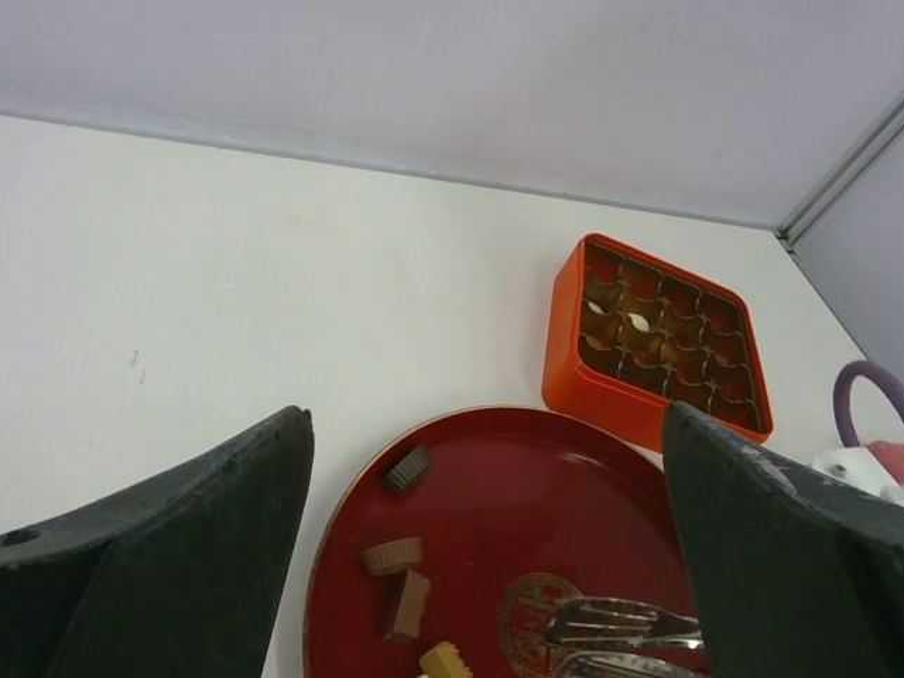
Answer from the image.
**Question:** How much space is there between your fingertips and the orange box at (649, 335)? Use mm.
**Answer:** 417 mm from the fingertips.

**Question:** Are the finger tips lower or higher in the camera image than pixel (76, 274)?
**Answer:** In the camera image, the finger tips appear lower than pixel (76, 274).

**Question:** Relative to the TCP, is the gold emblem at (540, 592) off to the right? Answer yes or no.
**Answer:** yes

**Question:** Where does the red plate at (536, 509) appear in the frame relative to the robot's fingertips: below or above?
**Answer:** In the frame, the red plate at (536, 509) is below the robot's fingertips.

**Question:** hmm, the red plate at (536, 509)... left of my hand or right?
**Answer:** Right, judging by the image.

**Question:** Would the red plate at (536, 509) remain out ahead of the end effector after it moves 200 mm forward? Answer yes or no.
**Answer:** no

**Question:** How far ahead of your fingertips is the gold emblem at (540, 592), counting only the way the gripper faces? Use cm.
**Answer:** Estimated 4.3 cm.

